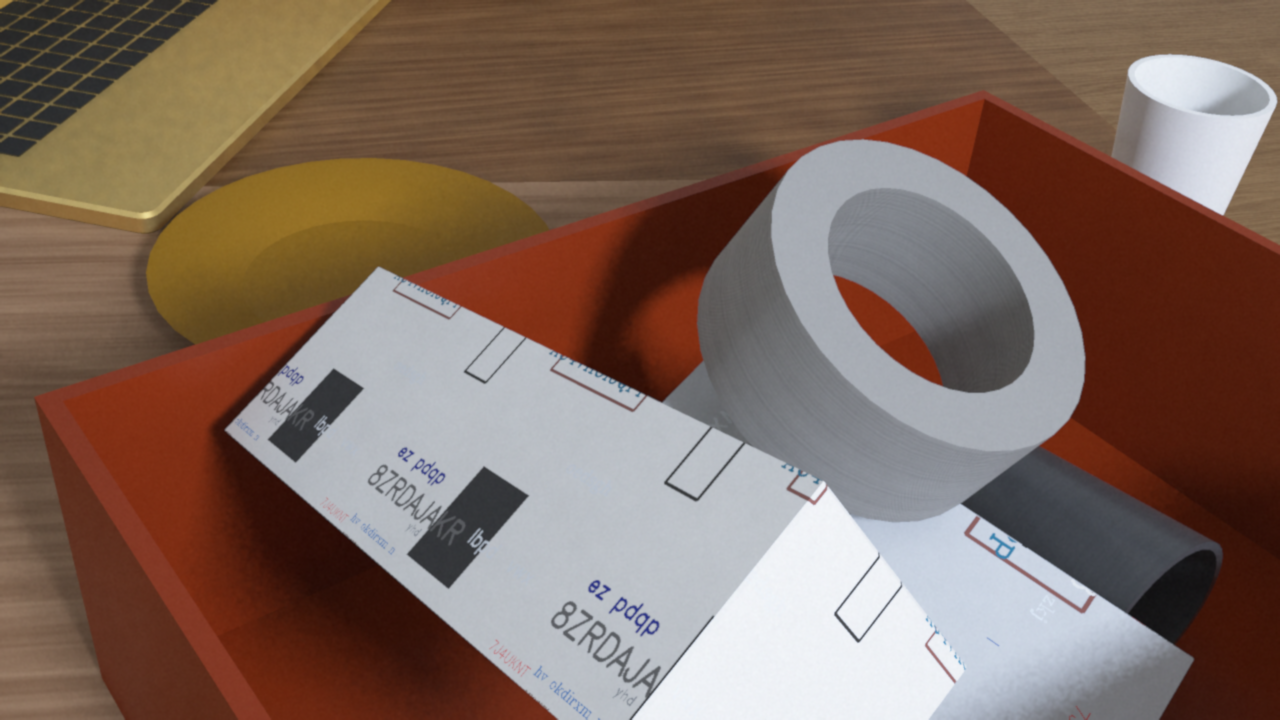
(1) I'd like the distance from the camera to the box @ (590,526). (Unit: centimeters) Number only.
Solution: 30.5
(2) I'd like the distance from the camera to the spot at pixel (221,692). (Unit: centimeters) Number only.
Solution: 32.1
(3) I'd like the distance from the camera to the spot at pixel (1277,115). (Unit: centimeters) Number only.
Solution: 295.5
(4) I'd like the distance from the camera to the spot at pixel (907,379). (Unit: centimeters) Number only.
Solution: 40.9
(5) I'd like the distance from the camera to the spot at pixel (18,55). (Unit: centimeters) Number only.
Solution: 80.7
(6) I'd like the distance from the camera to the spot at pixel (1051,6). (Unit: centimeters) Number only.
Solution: 335.6
